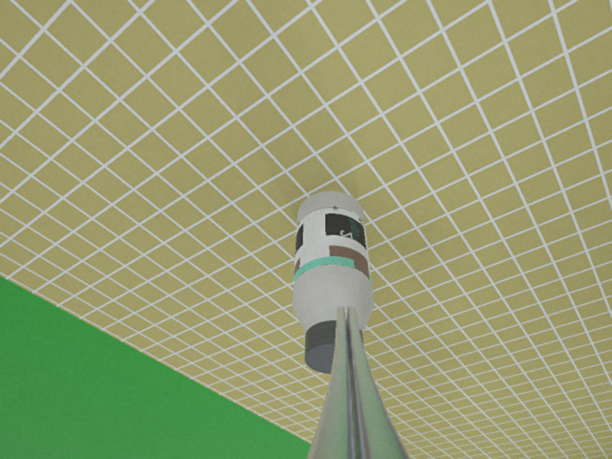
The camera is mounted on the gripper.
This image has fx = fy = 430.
Centering the tool tip on point (481, 357) calls for a sideways translation of 0.157 meters right.
Distance from the fingertips to the bottle: 0.095 meters.
The along-axis distance from the fingertips to point (425, 22) works out to 0.139 meters.
In the pointing direction, the distance still to close between the jaws and point (55, 109) is 0.142 meters.
